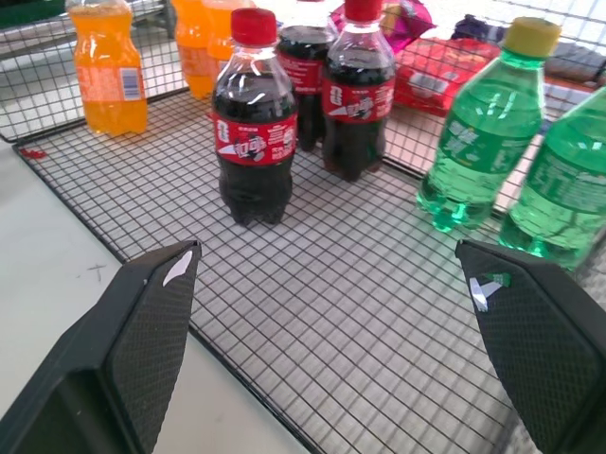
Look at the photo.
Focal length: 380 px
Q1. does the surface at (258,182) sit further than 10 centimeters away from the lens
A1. yes

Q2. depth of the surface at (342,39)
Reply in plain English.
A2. It's about 30.1 centimeters away.

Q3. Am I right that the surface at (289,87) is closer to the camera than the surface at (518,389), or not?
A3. no

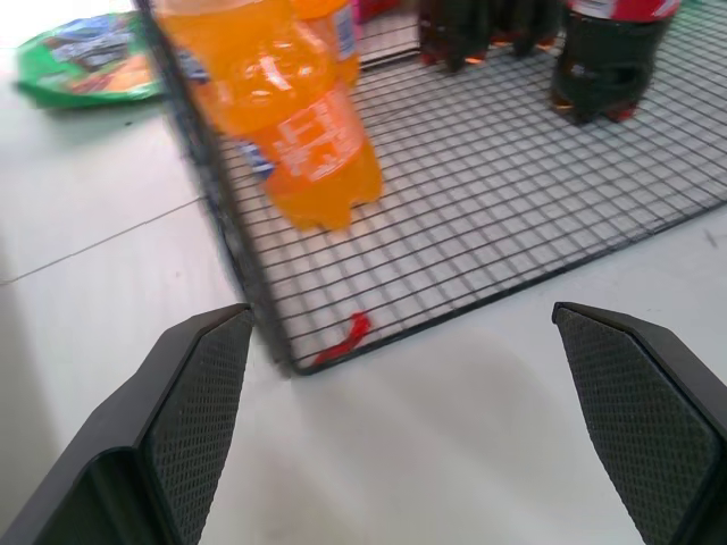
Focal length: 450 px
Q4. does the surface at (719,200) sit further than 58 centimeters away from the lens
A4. no

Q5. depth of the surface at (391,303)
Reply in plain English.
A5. It's about 21.7 centimeters away.

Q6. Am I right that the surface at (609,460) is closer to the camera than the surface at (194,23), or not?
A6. yes

